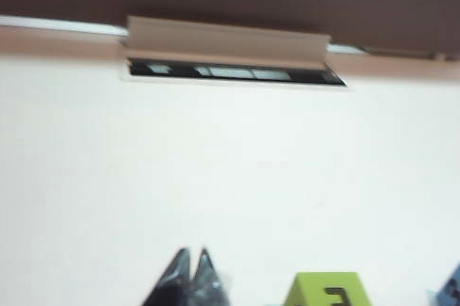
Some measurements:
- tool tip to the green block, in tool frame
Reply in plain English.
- You'd move 7.0cm to the right, 20.2cm down and 14.0cm forward.
